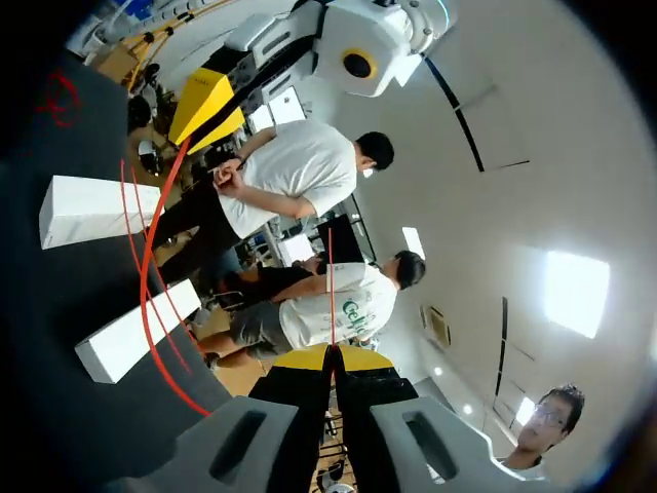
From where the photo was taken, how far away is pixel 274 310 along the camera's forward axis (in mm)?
1097

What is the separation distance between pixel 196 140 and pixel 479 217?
2.249 metres

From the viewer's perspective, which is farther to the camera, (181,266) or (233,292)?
(233,292)

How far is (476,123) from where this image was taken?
125.1cm

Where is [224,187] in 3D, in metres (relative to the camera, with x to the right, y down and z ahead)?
(-0.439, -0.255, 0.760)

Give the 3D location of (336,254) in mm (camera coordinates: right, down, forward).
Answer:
(19, 29, 2133)

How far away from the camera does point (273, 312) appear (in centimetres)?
109.0

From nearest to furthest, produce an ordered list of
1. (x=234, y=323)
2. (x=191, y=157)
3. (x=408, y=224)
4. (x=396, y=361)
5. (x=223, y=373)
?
(x=234, y=323)
(x=223, y=373)
(x=191, y=157)
(x=408, y=224)
(x=396, y=361)

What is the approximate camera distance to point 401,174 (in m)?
3.102

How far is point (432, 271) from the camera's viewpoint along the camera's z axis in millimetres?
3245

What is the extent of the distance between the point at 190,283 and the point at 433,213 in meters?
2.845

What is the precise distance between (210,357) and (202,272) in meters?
0.629

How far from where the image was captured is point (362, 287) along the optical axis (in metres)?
1.039

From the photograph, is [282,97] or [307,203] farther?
[282,97]

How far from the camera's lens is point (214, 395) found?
38.8cm

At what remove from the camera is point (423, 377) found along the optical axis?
4.796 metres

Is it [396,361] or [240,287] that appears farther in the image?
[396,361]

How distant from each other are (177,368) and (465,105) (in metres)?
2.254

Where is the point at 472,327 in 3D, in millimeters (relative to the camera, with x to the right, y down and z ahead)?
(1897, 1040, 2395)

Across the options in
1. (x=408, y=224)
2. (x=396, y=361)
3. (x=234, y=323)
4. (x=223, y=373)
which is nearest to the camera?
(x=234, y=323)

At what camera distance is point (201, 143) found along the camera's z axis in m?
0.108

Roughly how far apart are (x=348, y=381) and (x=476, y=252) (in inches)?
96.28

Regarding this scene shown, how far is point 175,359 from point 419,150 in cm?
286.8
